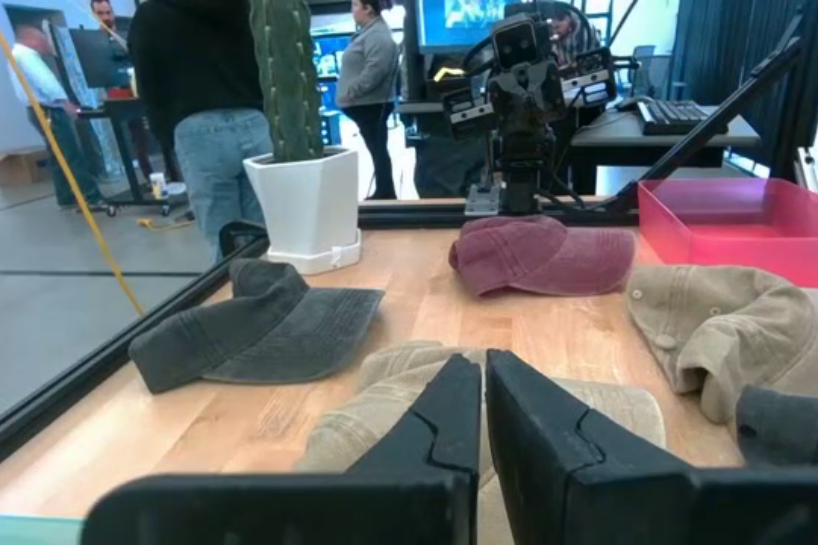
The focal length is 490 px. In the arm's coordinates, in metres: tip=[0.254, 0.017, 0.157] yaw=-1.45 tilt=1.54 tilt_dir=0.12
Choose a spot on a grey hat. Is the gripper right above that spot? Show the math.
Grey hat: at (277, 335)
Going straight down, the gripper lands: below the picture
Gap right in the picture: about -0.153 m
Gap up in the picture: about 0.290 m
Picture right, in the arm's axes = (cos(yaw), sin(yaw)) = (cos(-1.45), sin(-1.45)) = (0.121, -0.993)
Picture up, in the arm's axes = (-sin(yaw), cos(yaw)) = (0.993, 0.121)
Move = gap right * picture right + gap up * picture up = -0.153 * (0.121, -0.993) + 0.290 * (0.993, 0.121) = (0.269, 0.187) m
New position = tip + move = (0.254, 0.017) + (0.269, 0.187) = (0.523, 0.204) m
Length of the move = sqrt(0.269^2 + 0.187^2) = 0.328 m
Lined up (within 0.02 m)? 0.328 >= 0.02, so no
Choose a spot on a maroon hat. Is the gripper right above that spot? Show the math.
Maroon hat: at (537, 256)
Going straight down, the gripper lands: below the picture
Gap right in the picture: about 0.099 m
Gap up in the picture: about 0.416 m
Picture right, in the arm's axes = (cos(yaw), sin(yaw)) = (cos(-1.45), sin(-1.45)) = (0.121, -0.993)
Picture up, in the arm's axes = (-sin(yaw), cos(yaw)) = (0.993, 0.121)
Move = gap right * picture right + gap up * picture up = 0.099 * (0.121, -0.993) + 0.416 * (0.993, 0.121) = (0.425, -0.048) m
New position = tip + move = (0.254, 0.017) + (0.425, -0.048) = (0.679, -0.031) m
Length of the move = sqrt(0.425^2 + (-0.048)^2) = 0.428 m
Lined up (within 0.02 m)? 0.428 >= 0.02, so no
